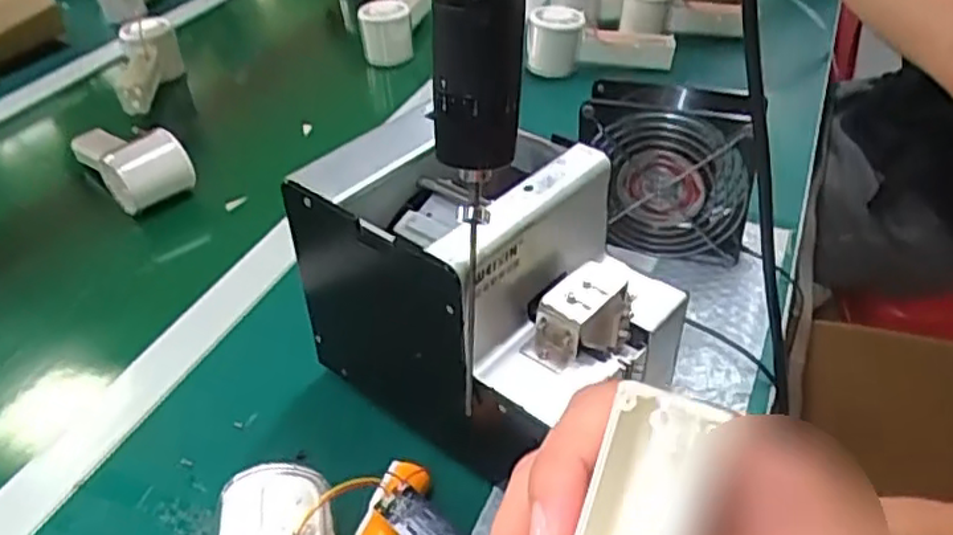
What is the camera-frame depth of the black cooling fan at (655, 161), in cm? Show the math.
Edge pixels: (668, 85), (668, 258)
True span across the line of sight ≈ 12.4 cm
Span in the image = 258 - 85 = 173 px
Focal length ≈ 780 px
Distance from the camera = focal length * true span / span in the image = 780 * 12.4 / 173 = 55.9 cm
